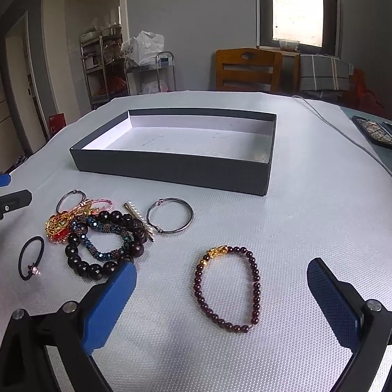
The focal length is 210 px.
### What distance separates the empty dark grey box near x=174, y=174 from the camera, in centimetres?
24.6 cm.

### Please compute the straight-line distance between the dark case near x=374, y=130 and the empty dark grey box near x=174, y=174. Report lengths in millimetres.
462 mm.

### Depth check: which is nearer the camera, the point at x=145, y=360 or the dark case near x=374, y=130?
The point at x=145, y=360.

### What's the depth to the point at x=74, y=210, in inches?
8.3 in.

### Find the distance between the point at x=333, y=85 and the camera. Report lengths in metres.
0.857 m.

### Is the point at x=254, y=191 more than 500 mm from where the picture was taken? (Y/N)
N.

